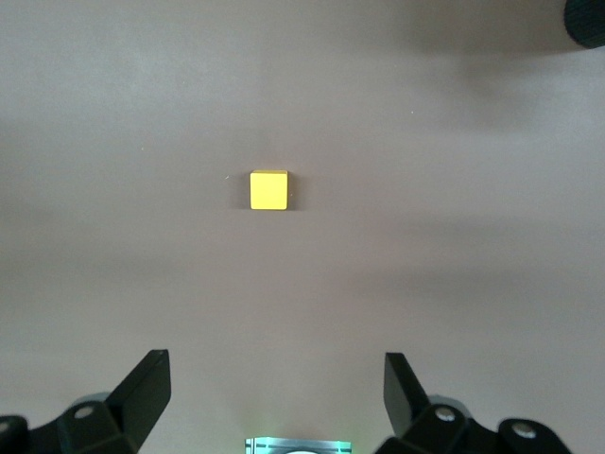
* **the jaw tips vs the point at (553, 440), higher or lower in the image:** higher
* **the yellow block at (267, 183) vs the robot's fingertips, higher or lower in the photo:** higher
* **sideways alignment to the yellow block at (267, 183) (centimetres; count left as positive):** 3.6
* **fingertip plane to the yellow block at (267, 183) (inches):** 13.6
